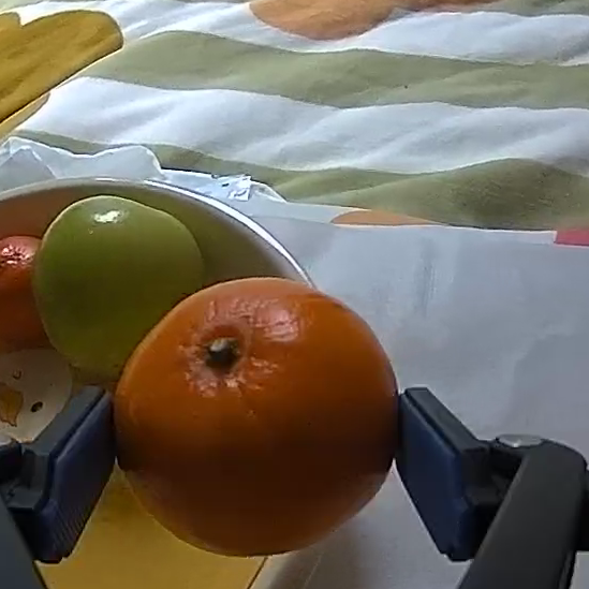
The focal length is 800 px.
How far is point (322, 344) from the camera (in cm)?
12.3
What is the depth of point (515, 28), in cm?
63.9
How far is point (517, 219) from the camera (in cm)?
49.8
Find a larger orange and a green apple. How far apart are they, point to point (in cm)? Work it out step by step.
Larger orange: pixel (259, 405), depth ≈ 11.7 cm
Green apple: pixel (116, 264), depth ≈ 23.4 cm
Difference in the image plane ≈ 4.2 cm
Depth difference = 23.4 - 11.7 = 11.7 cm
Total distance = √(difference in the image plane² + depth difference²) = √(4.2² + 11.7²) = 12.4 cm
